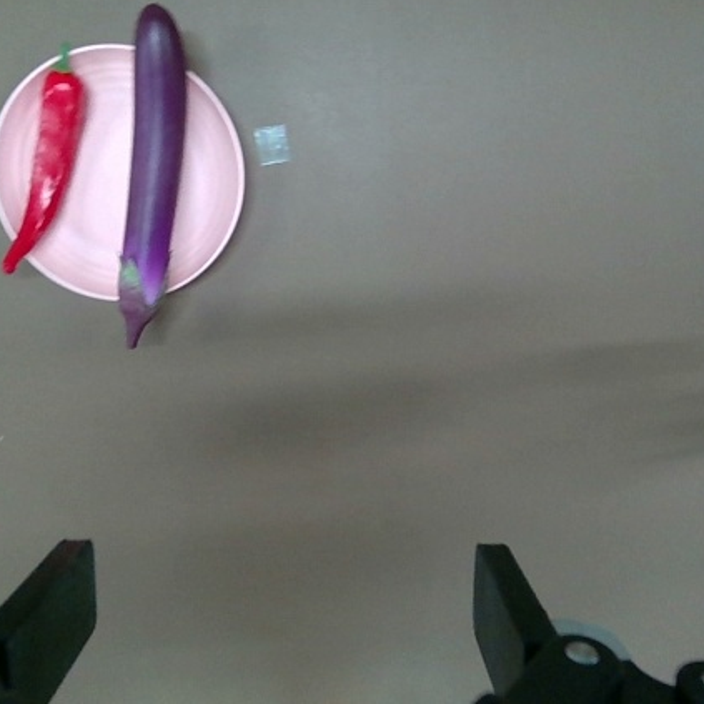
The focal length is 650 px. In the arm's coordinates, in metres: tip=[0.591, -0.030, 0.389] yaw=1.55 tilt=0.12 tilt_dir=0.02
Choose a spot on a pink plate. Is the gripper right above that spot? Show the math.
Pink plate: at (118, 173)
Where the gripper would land: (313, 291)
Offset right in the picture ≈ -0.156 m
Offset up in the picture ≈ 0.101 m
Picture right, in the arm's axes = (cos(yaw), sin(yaw)) = (cos(1.55), sin(1.55)) = (0.021, 1.000)
Picture up, in the arm's axes = (-sin(yaw), cos(yaw)) = (-1.000, 0.021)
Move = offset right × picture right + offset up × picture up = -0.156 × (0.021, 1.000) + 0.101 × (-1.000, 0.021) = (-0.104, -0.154) m
New position = tip + move = (0.591, -0.030) + (-0.104, -0.154) = (0.487, -0.184) m
Length of the move = √((-0.104)² + (-0.154)²) = 0.186 m
Lined up (within 0.02 m)? 0.186 ≥ 0.02, so no
